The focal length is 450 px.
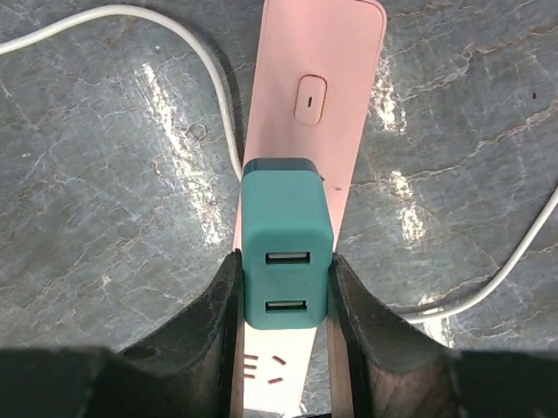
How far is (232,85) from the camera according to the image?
0.197 meters

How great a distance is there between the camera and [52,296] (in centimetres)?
24.3

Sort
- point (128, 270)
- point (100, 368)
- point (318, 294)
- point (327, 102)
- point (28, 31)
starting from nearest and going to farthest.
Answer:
1. point (100, 368)
2. point (318, 294)
3. point (327, 102)
4. point (28, 31)
5. point (128, 270)

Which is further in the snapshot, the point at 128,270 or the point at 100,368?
the point at 128,270

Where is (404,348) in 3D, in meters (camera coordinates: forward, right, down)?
(0.074, 0.021, 0.023)

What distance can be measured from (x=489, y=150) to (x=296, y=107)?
0.100 metres

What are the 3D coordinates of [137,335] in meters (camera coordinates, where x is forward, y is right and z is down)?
(0.252, -0.078, 0.070)

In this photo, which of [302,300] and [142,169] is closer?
[302,300]

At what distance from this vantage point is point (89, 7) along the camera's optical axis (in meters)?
0.186

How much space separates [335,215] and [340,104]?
46 mm

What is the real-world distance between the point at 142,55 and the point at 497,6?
5.98 inches

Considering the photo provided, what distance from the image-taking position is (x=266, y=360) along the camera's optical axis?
219 mm

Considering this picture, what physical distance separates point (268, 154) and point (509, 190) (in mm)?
122

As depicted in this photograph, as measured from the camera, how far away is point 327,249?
0.125 m

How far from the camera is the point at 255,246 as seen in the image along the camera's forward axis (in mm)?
124

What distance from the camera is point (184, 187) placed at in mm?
217

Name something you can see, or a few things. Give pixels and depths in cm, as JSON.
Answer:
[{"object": "teal two-port plug", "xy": [287, 247], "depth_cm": 12.4}, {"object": "pink power strip", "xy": [320, 77], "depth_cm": 16.4}]

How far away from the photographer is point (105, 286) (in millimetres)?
240
